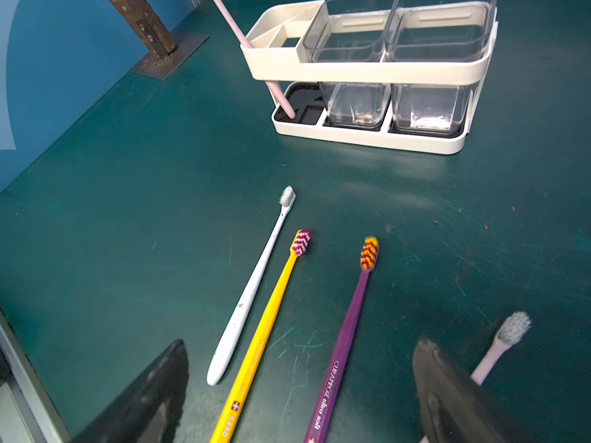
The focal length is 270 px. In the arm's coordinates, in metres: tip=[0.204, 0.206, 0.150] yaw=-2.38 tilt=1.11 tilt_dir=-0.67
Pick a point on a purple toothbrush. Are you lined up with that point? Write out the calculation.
Purple toothbrush: pixel (346, 341)
Going straight down, the gripper lands at: (346, 388)
Offset right in the picture ~ 0.004 m
Offset up in the picture ~ 0.029 m
Picture right, in the arm's axes = (cos(yaw), sin(yaw)) = (cos(-2.38), sin(-2.38)) = (-0.724, -0.690)
Picture up, in the arm's axes = (-sin(yaw), cos(yaw)) = (0.690, -0.724)
Move = offset right * picture right + offset up * picture up = 0.004 * (-0.724, -0.690) + 0.029 * (0.690, -0.724) = (0.017, -0.024) m
New position = tip + move = (0.204, 0.206) + (0.017, -0.024) = (0.221, 0.182) m
Length of the move = sqrt(0.017**2 + (-0.024)**2) = 0.029 m
Lined up (within 0.02 m)? 0.029 >= 0.02, so no
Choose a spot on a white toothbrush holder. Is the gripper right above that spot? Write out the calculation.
White toothbrush holder: pixel (368, 71)
Going straight down, the gripper lands at: (346, 388)
Offset right in the picture ~ 0.056 m
Offset up in the picture ~ 0.222 m
Picture right, in the arm's axes = (cos(yaw), sin(yaw)) = (cos(-2.38), sin(-2.38)) = (-0.724, -0.690)
Picture up, in the arm's axes = (-sin(yaw), cos(yaw)) = (0.690, -0.724)
Move = offset right * picture right + offset up * picture up = 0.056 * (-0.724, -0.690) + 0.222 * (0.690, -0.724) = (0.113, -0.199) m
New position = tip + move = (0.204, 0.206) + (0.113, -0.199) = (0.317, 0.007) m
Length of the move = sqrt(0.113**2 + (-0.199)**2) = 0.229 m
Lined up (within 0.02 m)? 0.229 >= 0.02, so no
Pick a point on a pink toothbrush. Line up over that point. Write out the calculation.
Pink toothbrush: pixel (243, 40)
Going straight down, the gripper lands at: (346, 388)
Offset right in the picture ~ -0.060 m
Offset up in the picture ~ 0.272 m
Picture right, in the arm's axes = (cos(yaw), sin(yaw)) = (cos(-2.38), sin(-2.38)) = (-0.724, -0.690)
Picture up, in the arm's axes = (-sin(yaw), cos(yaw)) = (0.690, -0.724)
Move = offset right * picture right + offset up * picture up = -0.060 * (-0.724, -0.690) + 0.272 * (0.690, -0.724) = (0.231, -0.156) m
New position = tip + move = (0.204, 0.206) + (0.231, -0.156) = (0.435, 0.050) m
Length of the move = sqrt(0.231**2 + (-0.156)**2) = 0.279 m
Lined up before moving (within 0.02 m)? 0.279 >= 0.02, so no
